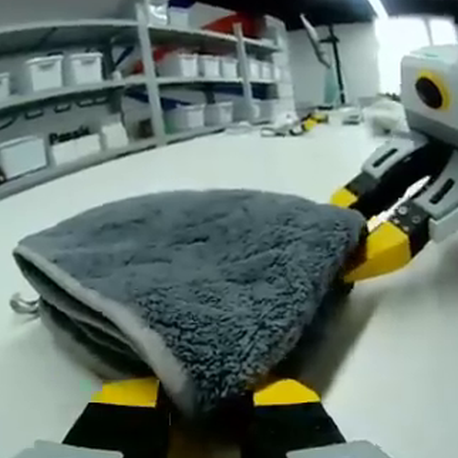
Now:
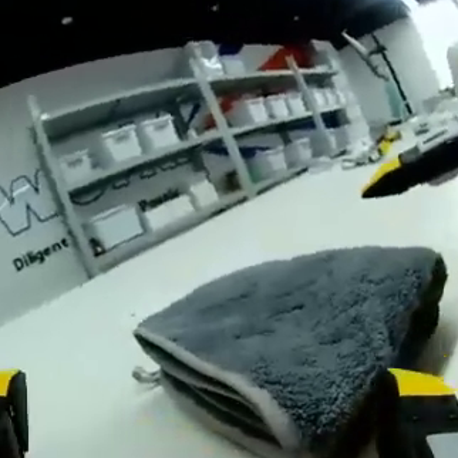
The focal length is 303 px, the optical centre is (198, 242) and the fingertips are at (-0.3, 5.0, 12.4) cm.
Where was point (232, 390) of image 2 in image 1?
[117, 329]
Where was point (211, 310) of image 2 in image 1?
[101, 233]
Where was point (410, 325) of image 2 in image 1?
[331, 283]
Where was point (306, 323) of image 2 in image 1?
[210, 256]
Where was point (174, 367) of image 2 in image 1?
[53, 295]
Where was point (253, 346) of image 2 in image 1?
[144, 274]
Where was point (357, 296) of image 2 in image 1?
[279, 238]
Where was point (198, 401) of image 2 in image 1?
[79, 338]
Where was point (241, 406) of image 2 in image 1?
[128, 351]
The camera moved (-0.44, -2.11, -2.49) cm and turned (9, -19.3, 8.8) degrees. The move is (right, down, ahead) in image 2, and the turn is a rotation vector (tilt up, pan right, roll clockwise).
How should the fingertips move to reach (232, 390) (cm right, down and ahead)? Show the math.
Match in image 1: (117, 329)
Lens distortion: too large to triangulate
Estimated depth ~ 13.2 cm
Right of the camera ~ 1.6 cm
Down from the camera ~ 7.1 cm
From the fingertips = (right, down, depth) - fingertips = (1.6, 7.1, 13.2) - (-0.3, 5.0, 12.4) = (1.9, 2.1, 0.8) cm
Between the fingers? no
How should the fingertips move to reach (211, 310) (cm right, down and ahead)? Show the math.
Match in image 1: (101, 233)
Lens distortion: small
With the camera's turn undone = (101, 233) rotated by (-9, 19.3, -8.8) degrees = (209, 287)
Parallax in y = 287 - 310 = -23 px
Pixels from centre = 287 - 242 = 45 px
Depth = (focal length * move down - pixels from centre * move ahead) / parallax = (303 * (-2.11) - 45 * (-2.49)) / (-23) = (-639.33 - (-112.05)) / (-23) = -527.28 / (-23) = 22.9 cm
Right of the camera ~ 1.0 cm
Down from the camera ~ 5.3 cm
From the fingertips = (right, down, depth) - fingertips = (1.0, 5.3, 22.9) - (-0.3, 5.0, 12.4) = (1.3, 0.3, 10.5) cm
Between the fingers? no
